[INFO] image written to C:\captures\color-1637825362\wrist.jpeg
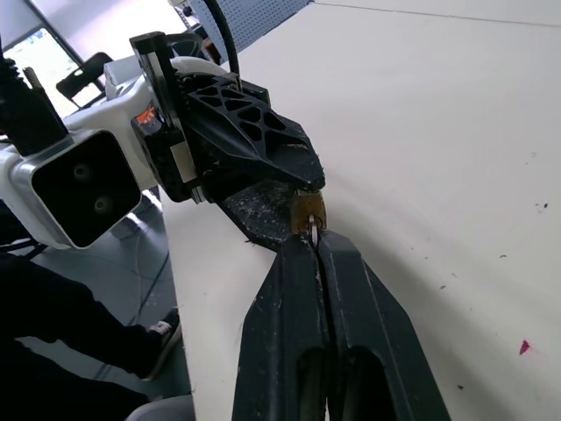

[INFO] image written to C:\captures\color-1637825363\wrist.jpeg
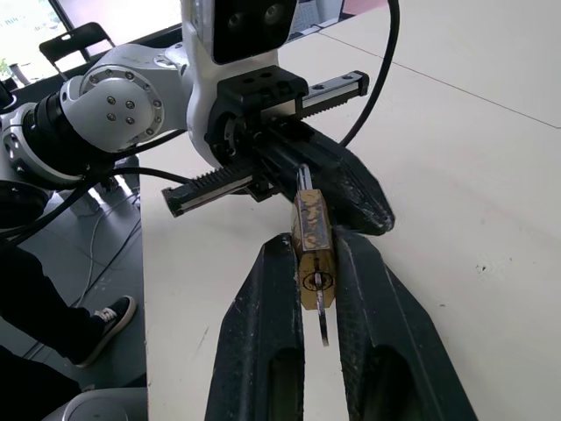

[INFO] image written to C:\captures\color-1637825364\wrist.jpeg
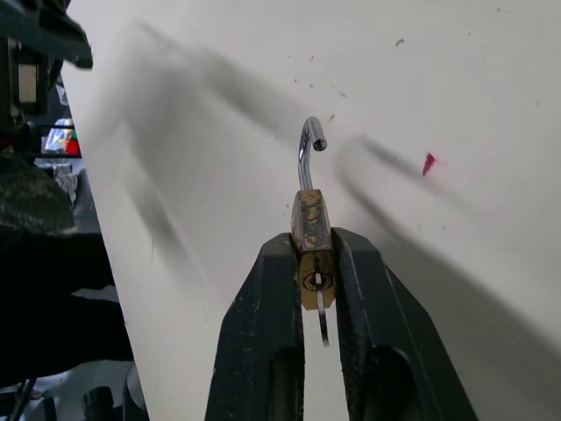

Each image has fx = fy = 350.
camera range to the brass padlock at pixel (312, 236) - 8.9 centimetres
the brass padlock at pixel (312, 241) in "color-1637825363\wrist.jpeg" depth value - 8.8 centimetres
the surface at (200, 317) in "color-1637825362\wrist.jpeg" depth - 25.9 centimetres
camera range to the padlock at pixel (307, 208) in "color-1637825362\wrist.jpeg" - 10.6 centimetres
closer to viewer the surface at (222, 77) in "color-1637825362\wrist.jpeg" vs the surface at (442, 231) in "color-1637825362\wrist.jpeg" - The surface at (222, 77) in "color-1637825362\wrist.jpeg"
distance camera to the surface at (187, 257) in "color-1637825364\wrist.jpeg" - 18.2 centimetres
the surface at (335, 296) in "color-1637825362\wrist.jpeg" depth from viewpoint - 6.6 centimetres
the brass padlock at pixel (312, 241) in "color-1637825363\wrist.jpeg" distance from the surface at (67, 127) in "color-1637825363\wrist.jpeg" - 22.8 centimetres
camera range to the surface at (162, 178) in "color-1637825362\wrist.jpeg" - 16.1 centimetres
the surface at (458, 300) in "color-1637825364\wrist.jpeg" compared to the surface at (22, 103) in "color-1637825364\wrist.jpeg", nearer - The surface at (458, 300) in "color-1637825364\wrist.jpeg"
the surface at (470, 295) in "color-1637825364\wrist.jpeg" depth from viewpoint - 9.3 centimetres
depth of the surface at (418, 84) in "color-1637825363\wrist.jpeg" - 41.6 centimetres
